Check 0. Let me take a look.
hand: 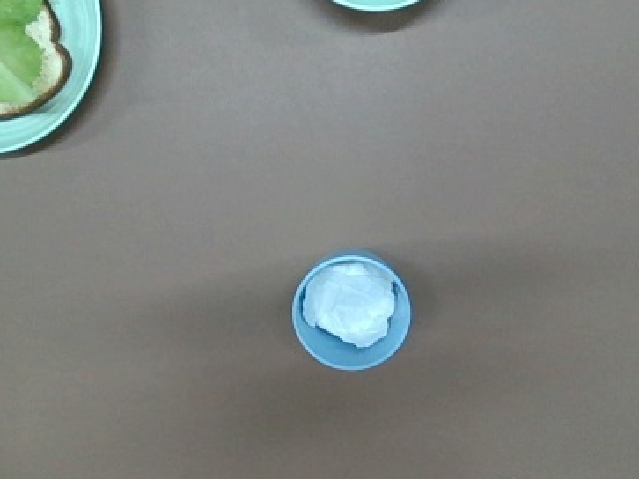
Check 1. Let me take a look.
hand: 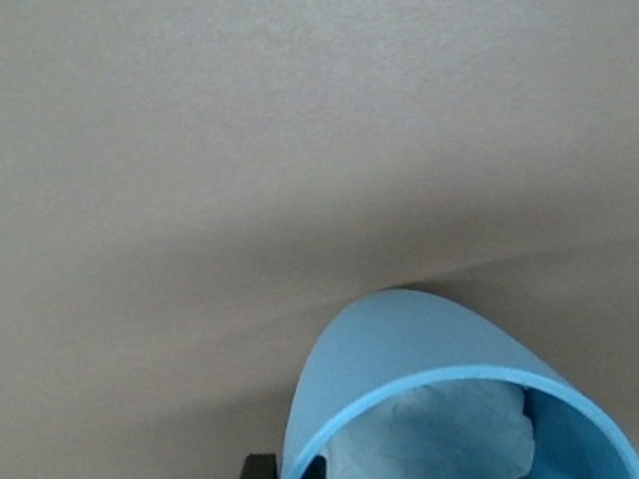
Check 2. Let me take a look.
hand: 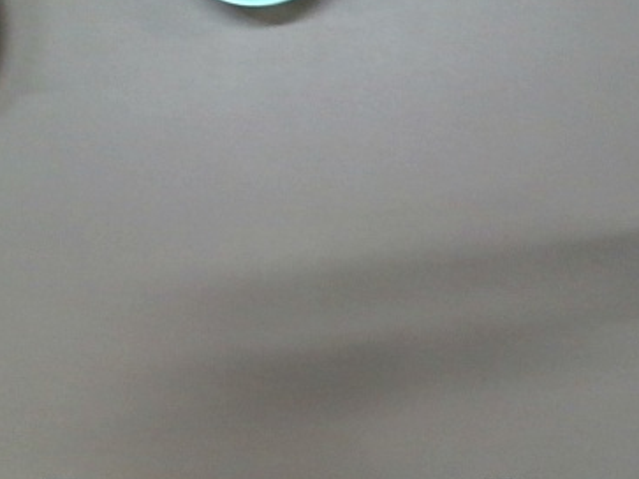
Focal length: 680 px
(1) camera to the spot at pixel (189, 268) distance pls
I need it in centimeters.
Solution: It's roughly 56.8 cm from the lens.
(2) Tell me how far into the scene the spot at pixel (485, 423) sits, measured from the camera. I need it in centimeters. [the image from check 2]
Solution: The spot at pixel (485, 423) sits about 58.4 cm away.
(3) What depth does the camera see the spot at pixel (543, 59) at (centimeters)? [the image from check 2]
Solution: Its depth is about 53.3 cm.
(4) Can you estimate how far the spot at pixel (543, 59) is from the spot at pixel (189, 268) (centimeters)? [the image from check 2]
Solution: My estimate is 33.1 cm.
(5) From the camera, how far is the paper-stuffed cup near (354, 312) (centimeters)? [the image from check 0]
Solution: Around 50.8 cm.
